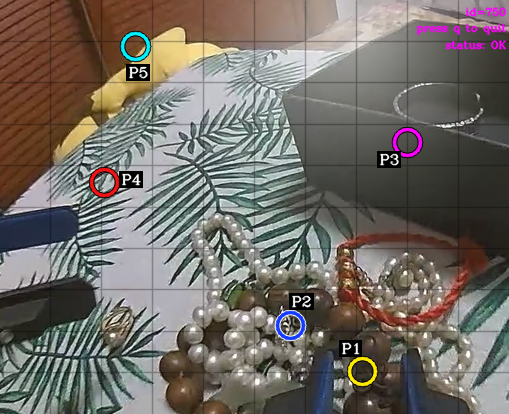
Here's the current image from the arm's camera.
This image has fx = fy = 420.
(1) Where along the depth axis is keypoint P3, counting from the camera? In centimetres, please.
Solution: 15.6
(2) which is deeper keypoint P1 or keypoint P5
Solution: keypoint P5
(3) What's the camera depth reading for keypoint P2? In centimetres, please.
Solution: 15.2
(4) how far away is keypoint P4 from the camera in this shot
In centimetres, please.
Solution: 32.9
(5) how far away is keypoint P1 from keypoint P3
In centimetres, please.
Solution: 9.0
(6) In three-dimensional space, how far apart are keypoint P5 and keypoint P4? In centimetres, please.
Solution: 77.6
